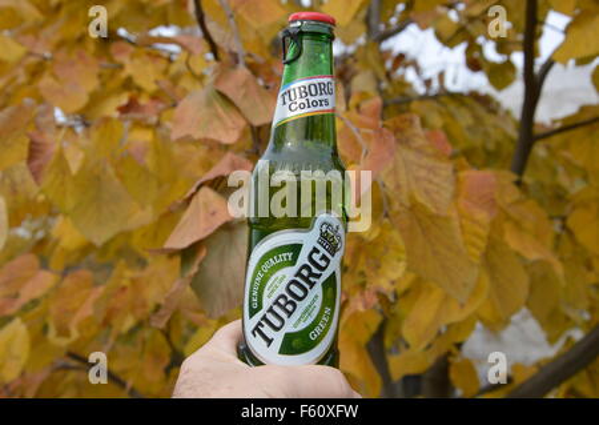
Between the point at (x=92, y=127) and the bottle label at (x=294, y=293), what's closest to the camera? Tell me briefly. The bottle label at (x=294, y=293) is closest.
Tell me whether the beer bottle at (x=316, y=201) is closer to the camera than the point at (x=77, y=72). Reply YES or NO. YES
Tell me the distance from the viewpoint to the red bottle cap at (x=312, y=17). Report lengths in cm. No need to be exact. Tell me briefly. It's 56 centimetres away.
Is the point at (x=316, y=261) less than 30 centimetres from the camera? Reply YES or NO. NO
